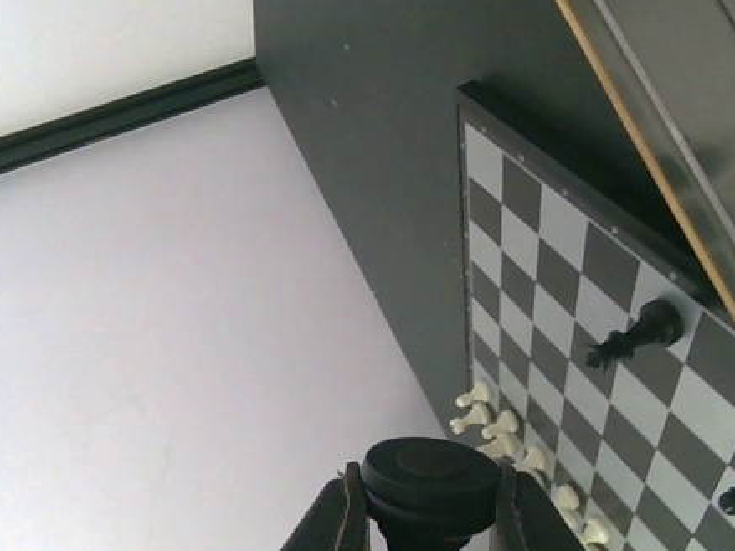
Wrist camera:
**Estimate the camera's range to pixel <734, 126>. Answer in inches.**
That's 6.9 in.

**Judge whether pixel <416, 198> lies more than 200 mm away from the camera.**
yes

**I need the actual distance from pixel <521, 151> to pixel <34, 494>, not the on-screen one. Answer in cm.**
I'd say 64.4 cm.

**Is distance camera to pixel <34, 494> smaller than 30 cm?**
no

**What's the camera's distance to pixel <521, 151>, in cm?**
30.2 cm or so.

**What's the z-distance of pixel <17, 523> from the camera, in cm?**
Estimated at 69.0 cm.

